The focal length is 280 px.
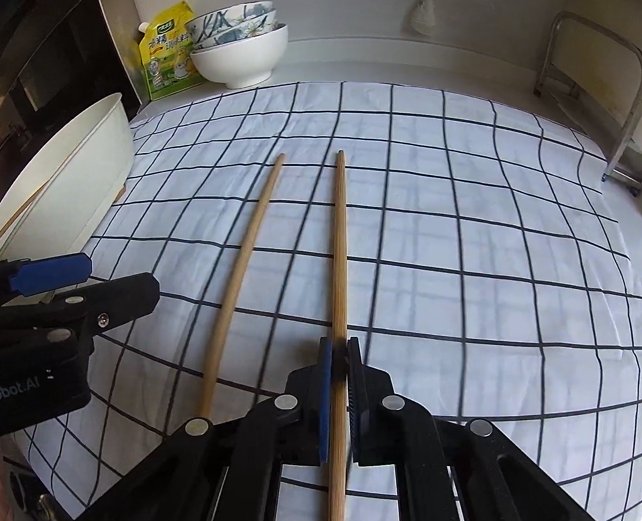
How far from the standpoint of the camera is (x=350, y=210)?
17.2 centimetres

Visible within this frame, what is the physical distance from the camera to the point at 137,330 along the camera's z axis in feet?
0.466

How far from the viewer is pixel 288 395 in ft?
0.246

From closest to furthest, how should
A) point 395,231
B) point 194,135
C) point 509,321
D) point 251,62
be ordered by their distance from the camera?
1. point 509,321
2. point 395,231
3. point 194,135
4. point 251,62

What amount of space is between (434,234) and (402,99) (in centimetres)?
14.3

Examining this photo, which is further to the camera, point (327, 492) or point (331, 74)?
point (331, 74)

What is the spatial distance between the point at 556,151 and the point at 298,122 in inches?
9.52

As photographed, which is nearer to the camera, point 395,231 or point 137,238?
point 395,231

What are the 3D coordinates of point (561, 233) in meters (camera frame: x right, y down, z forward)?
(0.166, -0.023, 0.143)

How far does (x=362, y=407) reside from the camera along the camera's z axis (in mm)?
70

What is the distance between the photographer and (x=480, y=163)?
0.616 feet

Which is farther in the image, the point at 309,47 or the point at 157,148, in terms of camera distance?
the point at 309,47

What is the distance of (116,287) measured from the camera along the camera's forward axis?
0.087 metres

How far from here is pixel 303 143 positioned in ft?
0.717

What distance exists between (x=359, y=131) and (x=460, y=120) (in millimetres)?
92

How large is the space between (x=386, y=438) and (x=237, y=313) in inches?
4.01

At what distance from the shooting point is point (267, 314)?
0.140m

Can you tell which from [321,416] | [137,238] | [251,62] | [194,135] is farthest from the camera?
[251,62]

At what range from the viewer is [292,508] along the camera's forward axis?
3.39 inches

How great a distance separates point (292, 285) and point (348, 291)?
0.097 ft

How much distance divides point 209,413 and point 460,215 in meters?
0.181

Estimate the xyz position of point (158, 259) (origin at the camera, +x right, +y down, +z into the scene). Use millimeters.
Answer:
(-111, -3, 169)

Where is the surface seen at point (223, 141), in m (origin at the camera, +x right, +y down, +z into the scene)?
(-0.093, -0.113, 0.238)
